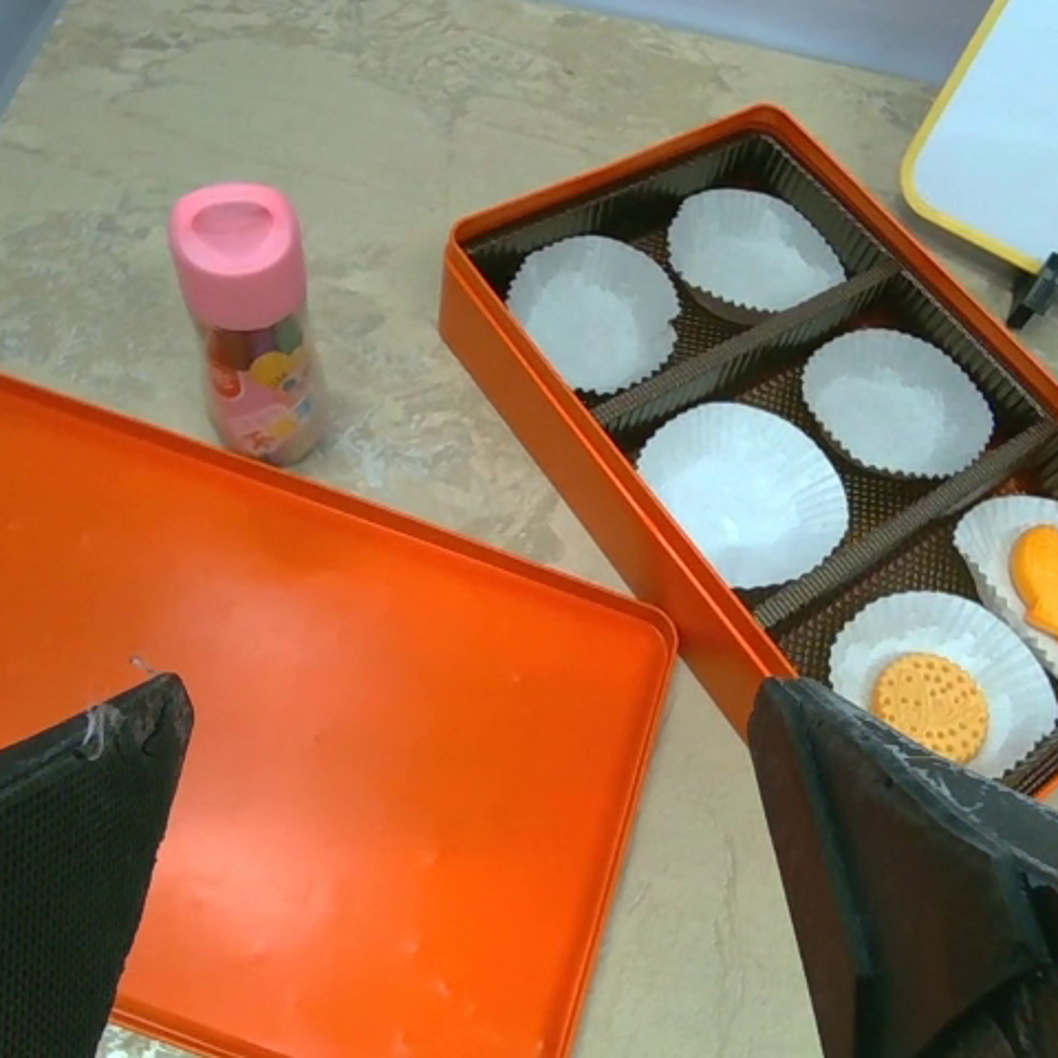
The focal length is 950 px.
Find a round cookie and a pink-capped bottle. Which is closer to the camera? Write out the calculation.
Round cookie: at (926, 695), depth ≈ 38.3 cm
Pink-capped bottle: at (236, 252), depth ≈ 30.4 cm
Comparison: 30.4 < 38.3
Closer: pink-capped bottle
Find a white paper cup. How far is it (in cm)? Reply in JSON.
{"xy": [737, 472], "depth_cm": 42.3}
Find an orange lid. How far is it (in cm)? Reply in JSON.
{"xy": [56, 552], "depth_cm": 37.2}
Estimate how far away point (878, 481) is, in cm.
42.3
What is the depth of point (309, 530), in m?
0.39
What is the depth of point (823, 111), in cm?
56.6
